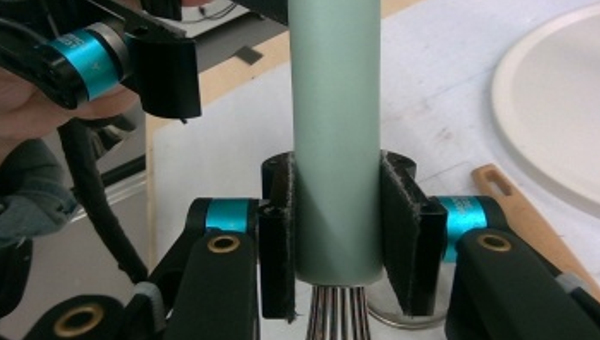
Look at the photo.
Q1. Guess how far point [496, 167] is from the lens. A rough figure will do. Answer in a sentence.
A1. It's about 0.23 m away.

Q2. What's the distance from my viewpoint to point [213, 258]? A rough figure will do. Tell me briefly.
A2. About 0.06 m.

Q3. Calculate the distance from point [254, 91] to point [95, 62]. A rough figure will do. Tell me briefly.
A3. Close to 0.29 m.

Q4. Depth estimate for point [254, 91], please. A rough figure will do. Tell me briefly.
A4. About 0.39 m.

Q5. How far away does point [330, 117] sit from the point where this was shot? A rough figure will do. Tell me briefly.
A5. Depth: 0.08 m.

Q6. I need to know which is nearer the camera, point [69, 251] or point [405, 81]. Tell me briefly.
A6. Point [405, 81].

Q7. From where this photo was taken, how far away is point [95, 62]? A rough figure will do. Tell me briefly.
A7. Approximately 0.10 m.

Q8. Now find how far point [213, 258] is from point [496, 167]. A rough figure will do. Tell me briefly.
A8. Roughly 0.22 m.

